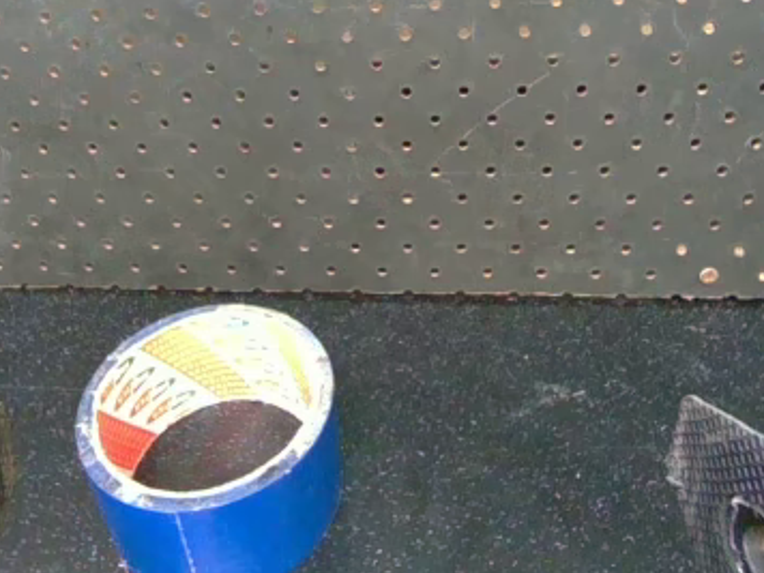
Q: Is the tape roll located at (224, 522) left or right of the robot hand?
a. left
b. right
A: a. left
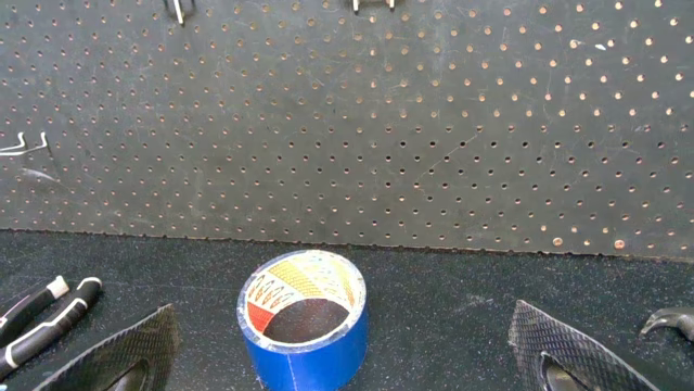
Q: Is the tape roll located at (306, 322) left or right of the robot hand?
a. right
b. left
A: b. left
